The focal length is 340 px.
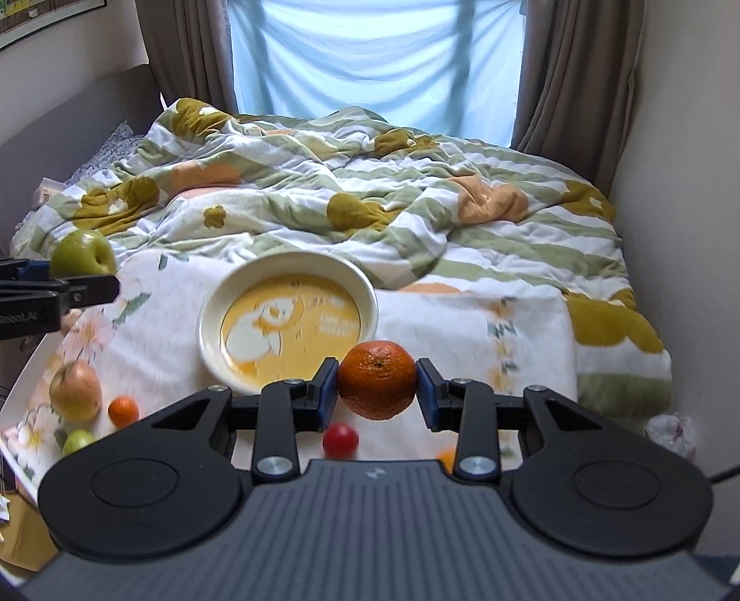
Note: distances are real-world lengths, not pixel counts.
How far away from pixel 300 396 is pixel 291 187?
2.792 feet

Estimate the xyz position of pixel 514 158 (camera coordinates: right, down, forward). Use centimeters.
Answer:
(48.7, -43.8, 107.4)

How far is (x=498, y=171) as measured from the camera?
99.1 cm

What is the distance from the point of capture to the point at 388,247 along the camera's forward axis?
0.646 meters

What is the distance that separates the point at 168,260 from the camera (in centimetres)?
45.7

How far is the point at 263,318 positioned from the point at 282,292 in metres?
0.042

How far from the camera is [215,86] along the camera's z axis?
4.127ft

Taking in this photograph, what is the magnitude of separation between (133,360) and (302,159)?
0.767m

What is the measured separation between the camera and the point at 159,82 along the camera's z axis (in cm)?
123.4

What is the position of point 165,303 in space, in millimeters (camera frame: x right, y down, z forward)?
(-277, 25, 398)

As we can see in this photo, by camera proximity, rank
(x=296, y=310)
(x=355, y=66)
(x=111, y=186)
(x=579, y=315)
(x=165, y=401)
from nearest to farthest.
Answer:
(x=165, y=401) < (x=296, y=310) < (x=579, y=315) < (x=111, y=186) < (x=355, y=66)

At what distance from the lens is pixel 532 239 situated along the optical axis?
0.776m

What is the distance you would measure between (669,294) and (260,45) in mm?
1824

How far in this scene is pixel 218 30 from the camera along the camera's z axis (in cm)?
104.7

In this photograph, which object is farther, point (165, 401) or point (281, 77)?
point (281, 77)

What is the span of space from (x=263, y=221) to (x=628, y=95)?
1249 millimetres

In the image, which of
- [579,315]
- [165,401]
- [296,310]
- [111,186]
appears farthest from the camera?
[111,186]

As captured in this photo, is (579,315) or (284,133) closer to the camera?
(579,315)

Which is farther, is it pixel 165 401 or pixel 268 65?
pixel 268 65

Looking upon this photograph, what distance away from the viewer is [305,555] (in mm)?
36

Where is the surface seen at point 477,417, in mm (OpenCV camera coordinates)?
(25, 32, 77)

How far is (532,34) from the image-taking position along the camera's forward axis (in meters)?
0.883

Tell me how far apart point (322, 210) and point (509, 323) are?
0.532 meters
